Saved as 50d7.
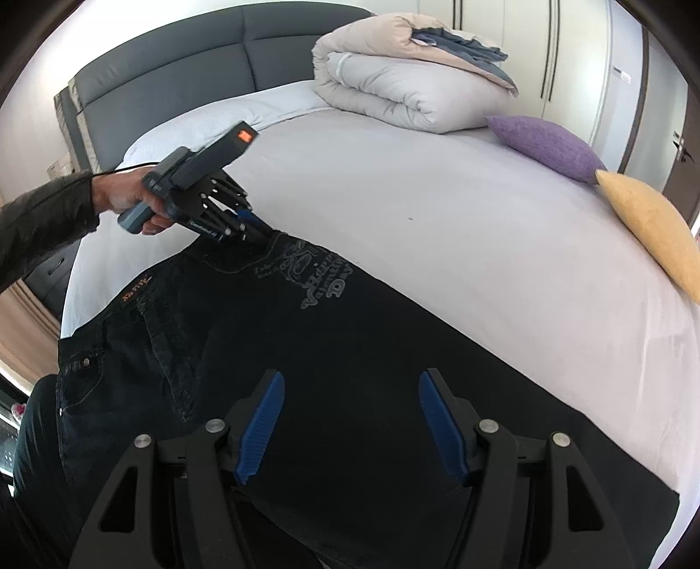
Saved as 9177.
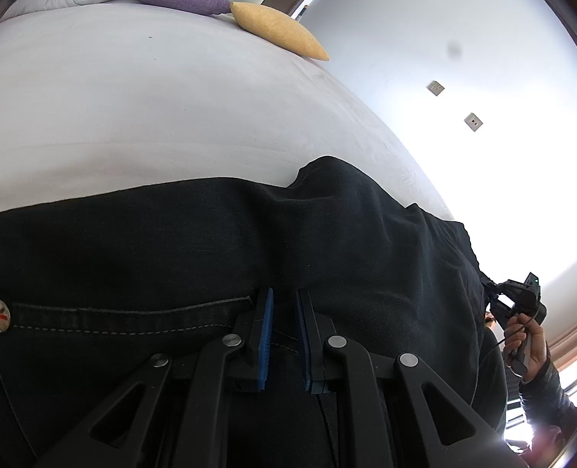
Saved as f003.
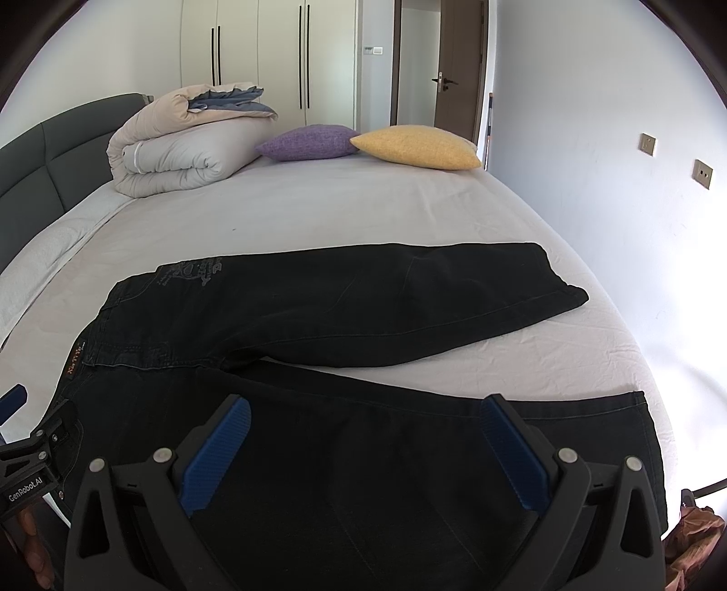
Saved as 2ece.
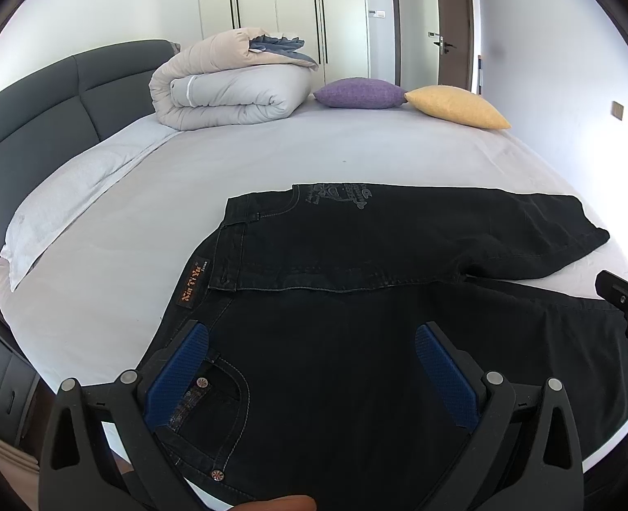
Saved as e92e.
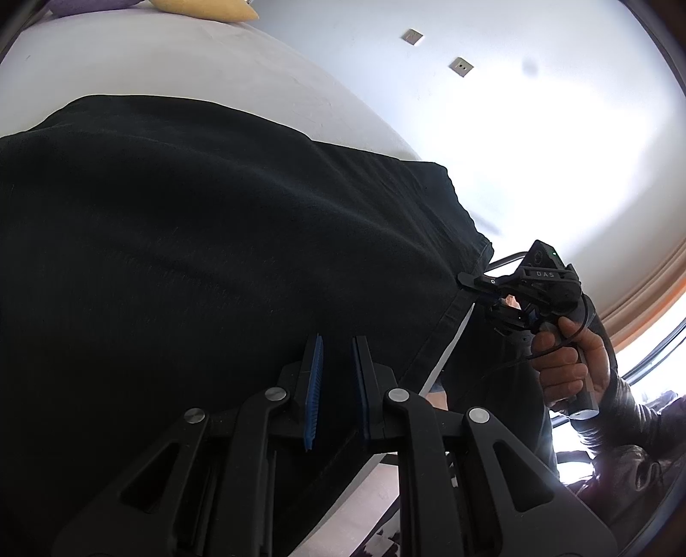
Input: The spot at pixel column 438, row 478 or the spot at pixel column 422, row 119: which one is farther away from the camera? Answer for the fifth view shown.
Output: The spot at pixel column 422, row 119
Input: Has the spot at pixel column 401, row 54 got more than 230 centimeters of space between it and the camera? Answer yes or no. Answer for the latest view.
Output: No
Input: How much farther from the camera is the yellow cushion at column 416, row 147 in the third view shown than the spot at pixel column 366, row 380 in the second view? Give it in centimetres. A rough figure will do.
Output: 70 centimeters
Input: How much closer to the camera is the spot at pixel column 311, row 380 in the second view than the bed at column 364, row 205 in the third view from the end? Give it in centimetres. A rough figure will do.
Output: 50 centimeters
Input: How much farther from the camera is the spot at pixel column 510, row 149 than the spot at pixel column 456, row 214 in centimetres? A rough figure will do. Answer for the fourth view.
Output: 34 centimeters
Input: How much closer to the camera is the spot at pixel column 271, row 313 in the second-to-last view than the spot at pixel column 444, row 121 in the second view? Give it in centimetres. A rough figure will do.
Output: 82 centimeters
